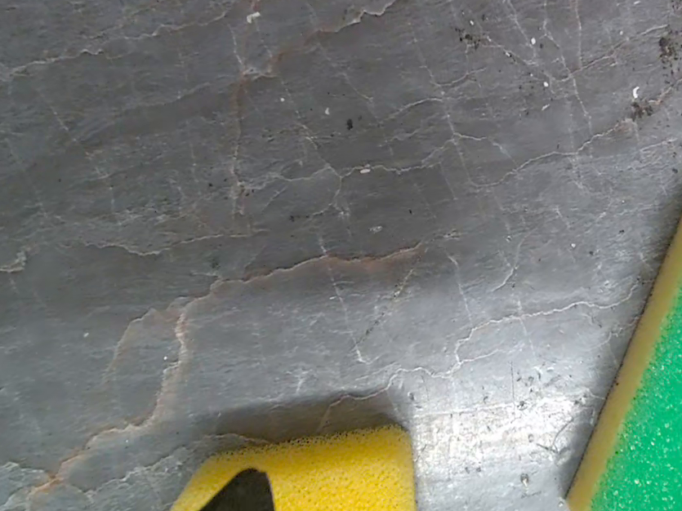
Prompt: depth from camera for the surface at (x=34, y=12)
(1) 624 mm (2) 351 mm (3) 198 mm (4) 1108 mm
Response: (3) 198 mm

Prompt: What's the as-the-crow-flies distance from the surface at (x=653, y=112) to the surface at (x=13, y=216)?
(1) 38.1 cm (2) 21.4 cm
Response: (2) 21.4 cm

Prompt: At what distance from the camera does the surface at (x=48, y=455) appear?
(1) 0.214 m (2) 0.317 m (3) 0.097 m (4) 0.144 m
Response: (1) 0.214 m

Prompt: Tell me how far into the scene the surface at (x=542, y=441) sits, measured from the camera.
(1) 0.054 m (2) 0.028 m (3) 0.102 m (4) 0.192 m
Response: (4) 0.192 m

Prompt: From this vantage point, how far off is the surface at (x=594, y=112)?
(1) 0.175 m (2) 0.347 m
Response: (1) 0.175 m

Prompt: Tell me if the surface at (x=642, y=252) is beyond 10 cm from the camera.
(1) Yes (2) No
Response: (1) Yes

